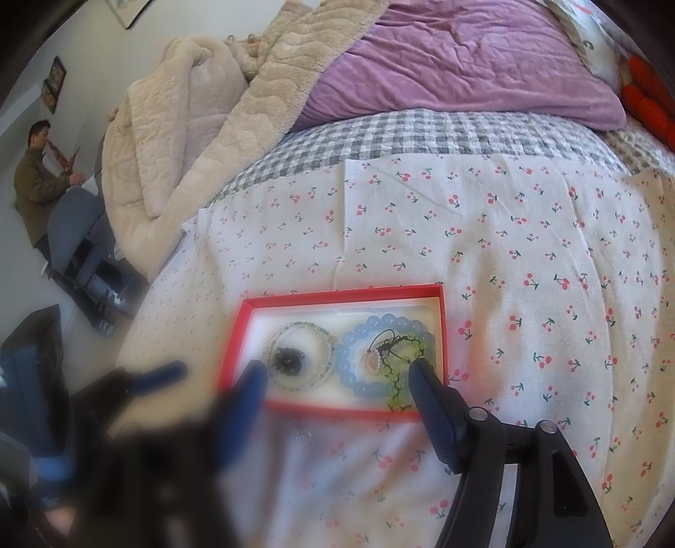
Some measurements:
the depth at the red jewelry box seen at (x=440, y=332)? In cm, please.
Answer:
17.2 cm
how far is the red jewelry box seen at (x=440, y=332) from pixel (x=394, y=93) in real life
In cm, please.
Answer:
46.6 cm
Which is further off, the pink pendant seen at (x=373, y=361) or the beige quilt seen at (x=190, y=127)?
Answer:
The beige quilt
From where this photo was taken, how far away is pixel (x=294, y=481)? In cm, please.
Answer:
18.1 cm
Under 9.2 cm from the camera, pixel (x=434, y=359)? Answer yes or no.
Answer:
No
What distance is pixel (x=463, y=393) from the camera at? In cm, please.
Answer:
17.8 cm
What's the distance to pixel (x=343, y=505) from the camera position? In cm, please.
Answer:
15.8 cm
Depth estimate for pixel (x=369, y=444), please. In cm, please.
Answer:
18.1 cm
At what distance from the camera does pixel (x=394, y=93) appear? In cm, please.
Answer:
37.9 cm
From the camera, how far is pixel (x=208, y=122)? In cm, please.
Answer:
56.8 cm
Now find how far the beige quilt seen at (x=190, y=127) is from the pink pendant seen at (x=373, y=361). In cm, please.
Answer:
77.4 cm
